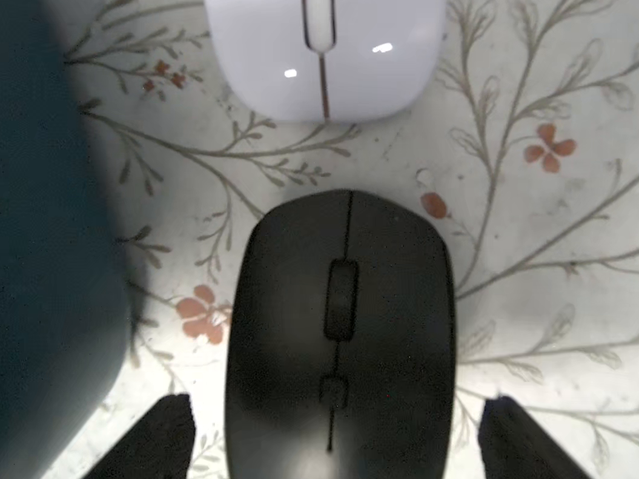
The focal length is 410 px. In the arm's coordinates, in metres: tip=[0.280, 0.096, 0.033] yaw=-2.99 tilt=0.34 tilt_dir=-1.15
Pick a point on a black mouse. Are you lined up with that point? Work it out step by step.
Black mouse: pixel (340, 363)
Where the gripper would land: (345, 407)
Error right in the picture ≈ -0.001 m
Error up in the picture ≈ 0.010 m
Picture right, in the arm's axes = (cos(yaw), sin(yaw)) = (cos(-2.99), sin(-2.99)) = (-0.989, -0.151)
Picture up, in the arm's axes = (-sin(yaw), cos(yaw)) = (0.151, -0.989)
Move = error right × picture right + error up × picture up = -0.001 × (-0.989, -0.151) + 0.010 × (0.151, -0.989) = (0.002, -0.010) m
Goal = tip + move = (0.280, 0.096) + (0.002, -0.010) = (0.282, 0.086) m
Length of the move = √(0.002² + (-0.010)²) = 0.010 m
Lined up (within 0.02 m)? 0.010 < 0.02, so yes
